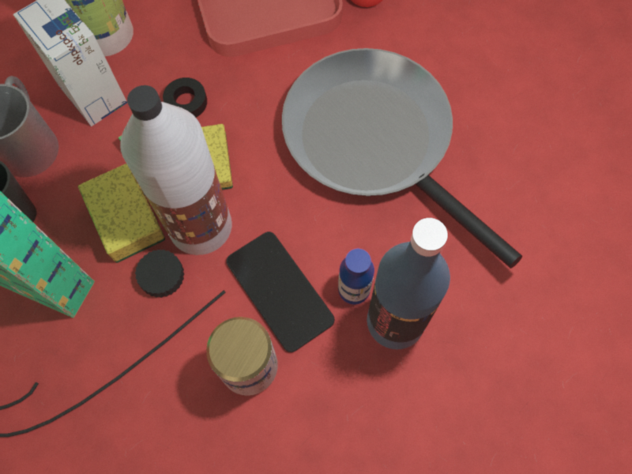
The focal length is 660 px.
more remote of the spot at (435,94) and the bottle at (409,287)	the spot at (435,94)
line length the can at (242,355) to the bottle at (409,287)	211 mm
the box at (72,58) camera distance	851 mm
